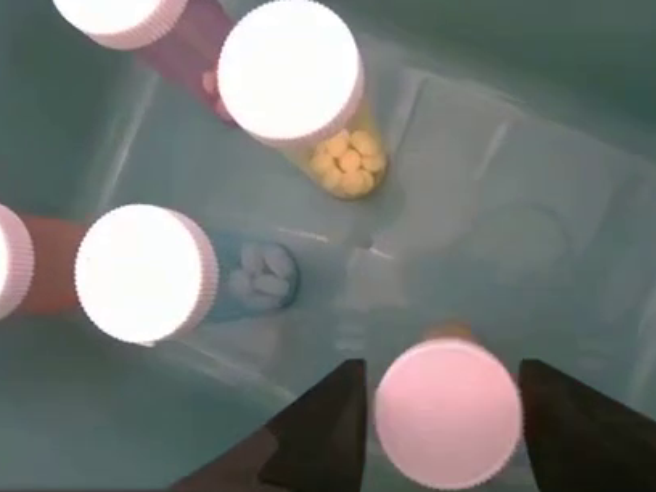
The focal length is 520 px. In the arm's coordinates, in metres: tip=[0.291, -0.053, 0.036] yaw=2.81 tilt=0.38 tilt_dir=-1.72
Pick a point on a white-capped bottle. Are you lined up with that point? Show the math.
White-capped bottle: pixel (446, 414)
Spot straight below the gripper: (446, 384)
Error right in the image ~ 0.000 m
Error up in the image ~ -0.002 m
Image right, in the arm's axes = (cos(yaw), sin(yaw)) = (cos(2.81), sin(2.81)) = (-0.946, 0.326)
Image up, in the arm's axes = (-sin(yaw), cos(yaw)) = (-0.326, -0.946)
Move = error right * image right + error up * image up = 0.000 * (-0.946, 0.326) + (-0.002) * (-0.326, -0.946) = (0.001, 0.002) m
New position = tip + move = (0.291, -0.053) + (0.001, 0.002) = (0.292, -0.051) m
Distance to move = sqrt(0.001**2 + 0.002**2) = 0.002 m
Lined up (within 0.02 m)? 0.002 < 0.02, so yes
